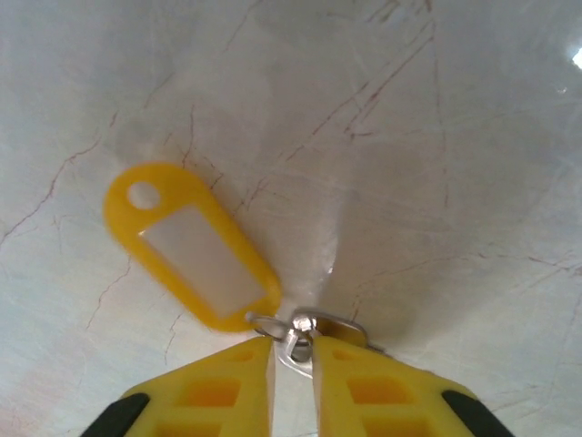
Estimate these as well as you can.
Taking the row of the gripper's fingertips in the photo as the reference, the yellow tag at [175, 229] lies above it.
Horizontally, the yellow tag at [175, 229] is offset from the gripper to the left.
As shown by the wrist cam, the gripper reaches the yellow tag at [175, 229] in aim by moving up.
